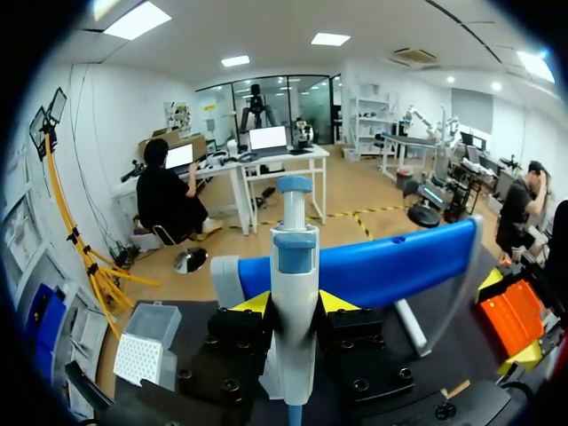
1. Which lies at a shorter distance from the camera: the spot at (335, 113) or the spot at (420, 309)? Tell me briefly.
That would be the spot at (420, 309).
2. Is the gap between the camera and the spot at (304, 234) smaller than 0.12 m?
yes
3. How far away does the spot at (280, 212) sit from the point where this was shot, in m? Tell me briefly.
It's 2.25 m away.
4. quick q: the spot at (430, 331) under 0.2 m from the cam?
no
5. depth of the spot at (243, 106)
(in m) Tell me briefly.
The camera is 4.55 m from the spot at (243, 106).
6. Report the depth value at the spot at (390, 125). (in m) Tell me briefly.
Estimated at 3.89 m.
